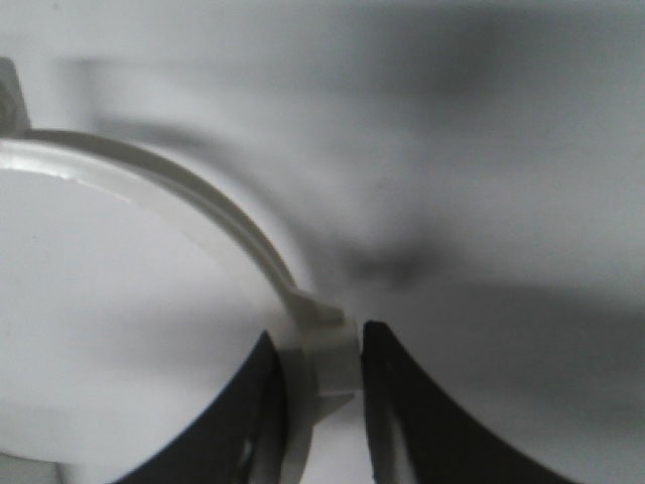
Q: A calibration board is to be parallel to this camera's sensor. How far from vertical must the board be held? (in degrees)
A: 73
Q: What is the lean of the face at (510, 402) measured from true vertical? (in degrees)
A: 90
